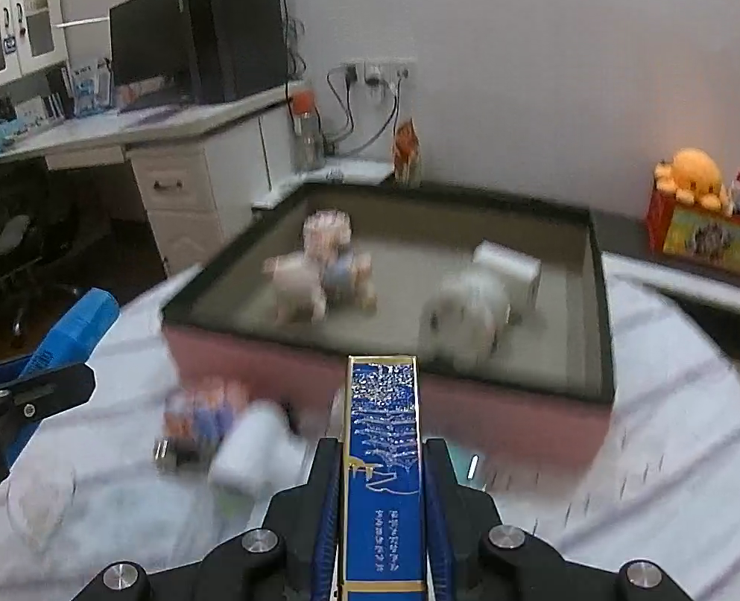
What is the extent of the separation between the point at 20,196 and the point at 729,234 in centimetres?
244.3

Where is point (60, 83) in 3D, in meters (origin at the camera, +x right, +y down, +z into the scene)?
(-1.602, -1.169, 1.800)

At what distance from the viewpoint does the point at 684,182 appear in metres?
0.91

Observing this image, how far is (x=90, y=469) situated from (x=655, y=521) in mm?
335

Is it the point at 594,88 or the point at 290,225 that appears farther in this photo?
the point at 594,88

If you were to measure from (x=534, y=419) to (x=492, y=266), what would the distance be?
13.8cm

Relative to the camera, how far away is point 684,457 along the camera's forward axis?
0.22m

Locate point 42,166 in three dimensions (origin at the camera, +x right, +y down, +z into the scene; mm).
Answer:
(-1406, -612, 1558)

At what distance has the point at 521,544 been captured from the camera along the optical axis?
67 mm

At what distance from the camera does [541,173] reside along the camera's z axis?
1265 millimetres

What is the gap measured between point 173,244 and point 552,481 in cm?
130.4

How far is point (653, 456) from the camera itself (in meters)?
0.22

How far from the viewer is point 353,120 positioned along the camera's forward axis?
4.635 ft

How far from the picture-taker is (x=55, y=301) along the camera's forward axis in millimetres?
1745

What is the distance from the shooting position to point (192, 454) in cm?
24.6

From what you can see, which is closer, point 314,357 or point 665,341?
point 314,357

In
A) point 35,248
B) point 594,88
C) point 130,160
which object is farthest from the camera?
point 35,248

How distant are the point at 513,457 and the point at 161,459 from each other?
206mm

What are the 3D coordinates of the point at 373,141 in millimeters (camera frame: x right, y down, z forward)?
(11, -515, 1430)

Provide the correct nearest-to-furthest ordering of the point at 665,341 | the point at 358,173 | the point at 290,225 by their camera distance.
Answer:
1. the point at 665,341
2. the point at 290,225
3. the point at 358,173

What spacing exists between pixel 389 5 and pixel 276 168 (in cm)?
61.1

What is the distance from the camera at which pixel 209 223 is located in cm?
118.9

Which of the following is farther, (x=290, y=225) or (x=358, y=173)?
(x=358, y=173)
